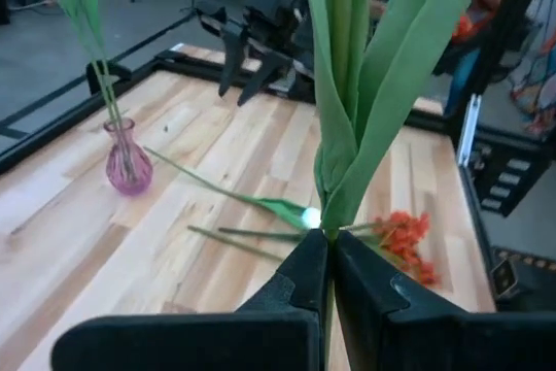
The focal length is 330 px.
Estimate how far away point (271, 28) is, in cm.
40.2
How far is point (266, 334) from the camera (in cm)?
3.5
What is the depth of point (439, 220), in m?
0.553
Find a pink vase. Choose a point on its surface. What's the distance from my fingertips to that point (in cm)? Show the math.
Where the fingertips would meet: at (329, 247), depth ≈ 11.0 cm
Pink vase: at (129, 168), depth ≈ 46.3 cm
Ahead = object depth - fingertip depth = 46.3 - 11.0 = 35.3 cm
Right of the fingertips ≈ -24.7 cm
Down from the fingertips ≈ -4.7 cm
Distance = √(ahead² + right² + down²) = √(35.3² + (-24.7)² + (-4.7)²) = 43.3 cm
